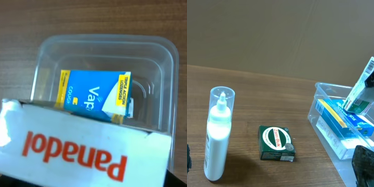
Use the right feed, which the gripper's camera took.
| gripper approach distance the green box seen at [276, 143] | 16.8 centimetres. |
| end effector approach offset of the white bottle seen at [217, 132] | 9.2 centimetres. |
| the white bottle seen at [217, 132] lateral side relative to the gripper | Left. |
